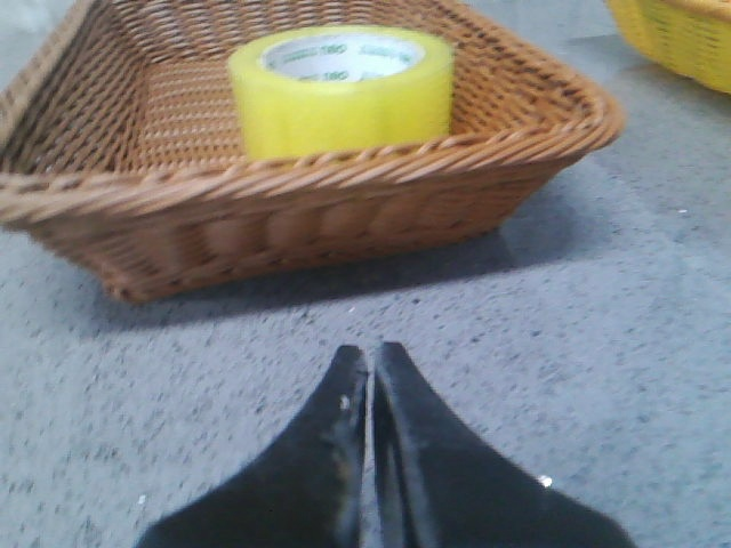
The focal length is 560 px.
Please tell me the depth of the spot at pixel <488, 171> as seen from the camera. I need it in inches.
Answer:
Approx. 8.0 inches.
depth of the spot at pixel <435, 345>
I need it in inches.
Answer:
Approx. 8.3 inches.
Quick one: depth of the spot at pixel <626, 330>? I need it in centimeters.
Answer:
Approx. 21.3 centimeters.
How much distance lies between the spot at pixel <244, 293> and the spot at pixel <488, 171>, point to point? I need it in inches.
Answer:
Approx. 4.3 inches.
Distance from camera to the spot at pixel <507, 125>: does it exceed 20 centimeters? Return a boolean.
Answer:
True
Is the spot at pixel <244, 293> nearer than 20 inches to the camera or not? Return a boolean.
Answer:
True
